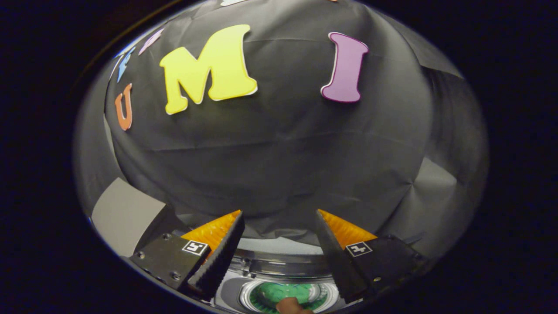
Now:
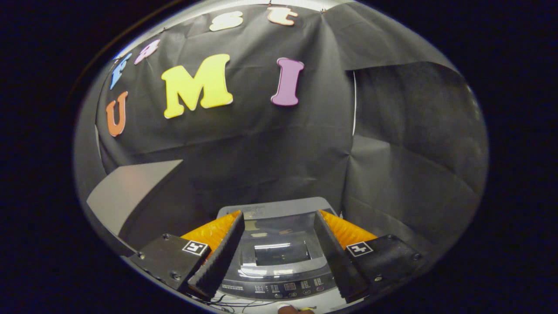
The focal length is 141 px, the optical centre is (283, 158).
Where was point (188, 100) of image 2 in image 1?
[191, 90]
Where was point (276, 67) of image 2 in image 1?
[329, 43]
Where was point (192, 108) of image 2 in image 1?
[197, 100]
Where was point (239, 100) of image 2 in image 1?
[268, 90]
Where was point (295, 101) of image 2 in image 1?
[356, 97]
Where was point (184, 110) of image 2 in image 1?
[188, 103]
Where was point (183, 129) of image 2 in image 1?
[191, 128]
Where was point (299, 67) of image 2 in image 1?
[362, 49]
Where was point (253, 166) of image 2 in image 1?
[285, 180]
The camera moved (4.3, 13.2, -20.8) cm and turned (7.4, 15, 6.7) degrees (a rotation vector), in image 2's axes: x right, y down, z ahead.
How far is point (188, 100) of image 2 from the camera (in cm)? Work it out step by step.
Match in image 1: (191, 90)
Lens distortion: too large to triangulate
Depth by eye ≈ 46.1 cm
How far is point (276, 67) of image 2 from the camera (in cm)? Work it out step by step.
Match in image 1: (329, 43)
Lens distortion: too large to triangulate
Depth by eye ≈ 51.0 cm
